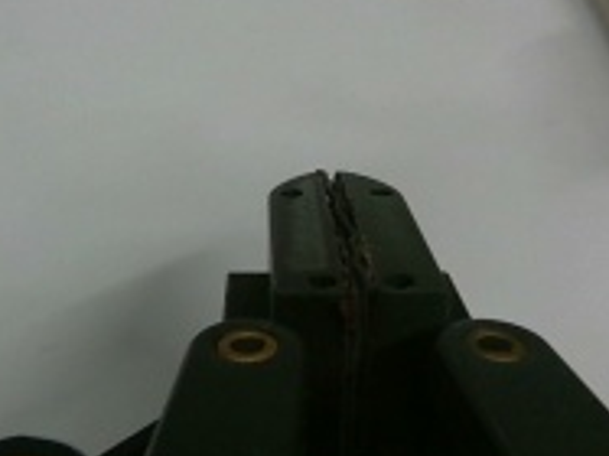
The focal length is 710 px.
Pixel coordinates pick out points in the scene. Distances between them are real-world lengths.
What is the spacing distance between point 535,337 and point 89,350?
0.280 feet

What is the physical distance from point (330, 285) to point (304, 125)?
86 mm

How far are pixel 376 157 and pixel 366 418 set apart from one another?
9.0 centimetres

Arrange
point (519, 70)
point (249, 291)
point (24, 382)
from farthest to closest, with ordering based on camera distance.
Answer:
point (519, 70) > point (24, 382) > point (249, 291)

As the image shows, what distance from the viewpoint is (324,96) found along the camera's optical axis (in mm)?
169

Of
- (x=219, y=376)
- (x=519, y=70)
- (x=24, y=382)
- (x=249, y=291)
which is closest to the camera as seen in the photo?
(x=219, y=376)

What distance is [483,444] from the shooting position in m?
0.065

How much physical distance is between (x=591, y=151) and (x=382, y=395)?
11.4cm

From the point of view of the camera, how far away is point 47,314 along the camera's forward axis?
0.133 metres

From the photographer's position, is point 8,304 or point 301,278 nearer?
point 301,278

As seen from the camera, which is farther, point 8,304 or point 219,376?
point 8,304

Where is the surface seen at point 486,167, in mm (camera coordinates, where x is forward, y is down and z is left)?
(166, -14, -42)

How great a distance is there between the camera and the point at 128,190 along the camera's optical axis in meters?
0.149

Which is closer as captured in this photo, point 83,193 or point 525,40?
point 83,193

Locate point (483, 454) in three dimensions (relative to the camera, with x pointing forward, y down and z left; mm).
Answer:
(65, 20, -16)

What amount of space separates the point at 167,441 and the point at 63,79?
122 mm

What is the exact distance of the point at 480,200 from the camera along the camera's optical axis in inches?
6.34

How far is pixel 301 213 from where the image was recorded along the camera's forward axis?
0.320 feet

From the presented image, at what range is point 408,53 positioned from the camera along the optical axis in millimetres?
180

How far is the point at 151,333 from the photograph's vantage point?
13.5 centimetres

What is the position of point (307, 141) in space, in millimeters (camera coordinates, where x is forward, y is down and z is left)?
(162, -20, -1)

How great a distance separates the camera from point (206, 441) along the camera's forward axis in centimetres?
6.1

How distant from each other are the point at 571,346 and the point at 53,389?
0.100m
